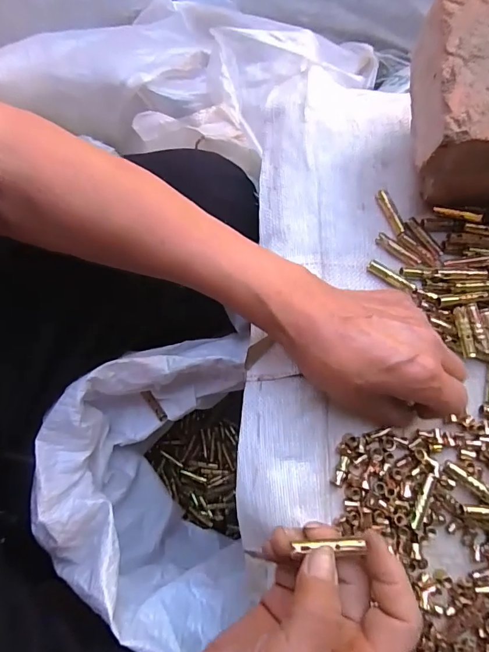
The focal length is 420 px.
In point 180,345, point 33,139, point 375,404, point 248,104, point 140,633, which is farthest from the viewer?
point 248,104

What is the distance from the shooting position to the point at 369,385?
0.26m

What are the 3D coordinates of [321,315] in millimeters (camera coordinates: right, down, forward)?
(46, -6, 256)

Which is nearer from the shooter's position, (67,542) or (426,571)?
(426,571)

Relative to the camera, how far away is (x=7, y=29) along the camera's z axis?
26.83 inches

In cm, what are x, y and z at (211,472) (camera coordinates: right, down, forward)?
(-4.8, 21.2, 60.9)

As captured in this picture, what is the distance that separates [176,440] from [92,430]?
246 mm

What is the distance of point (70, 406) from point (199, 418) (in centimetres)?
27.9

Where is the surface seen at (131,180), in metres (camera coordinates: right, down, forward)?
(-0.069, -0.089, 0.257)

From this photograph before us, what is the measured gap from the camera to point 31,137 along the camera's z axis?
241 millimetres

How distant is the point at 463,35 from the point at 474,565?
1.150 feet

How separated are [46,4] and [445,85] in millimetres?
683

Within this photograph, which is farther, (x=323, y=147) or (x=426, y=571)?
(x=323, y=147)

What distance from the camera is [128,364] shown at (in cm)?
37.8

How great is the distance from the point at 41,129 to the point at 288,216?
0.19m

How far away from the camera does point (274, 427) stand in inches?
12.29

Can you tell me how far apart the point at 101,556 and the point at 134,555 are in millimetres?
134

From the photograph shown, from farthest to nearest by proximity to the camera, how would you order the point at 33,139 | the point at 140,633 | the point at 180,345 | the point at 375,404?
the point at 180,345 > the point at 140,633 > the point at 375,404 > the point at 33,139

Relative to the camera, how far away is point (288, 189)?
0.35 metres

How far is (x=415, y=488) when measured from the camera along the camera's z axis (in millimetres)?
299

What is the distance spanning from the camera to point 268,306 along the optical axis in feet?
0.84

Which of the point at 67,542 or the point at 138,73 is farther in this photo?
the point at 138,73

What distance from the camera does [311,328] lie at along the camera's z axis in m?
0.26
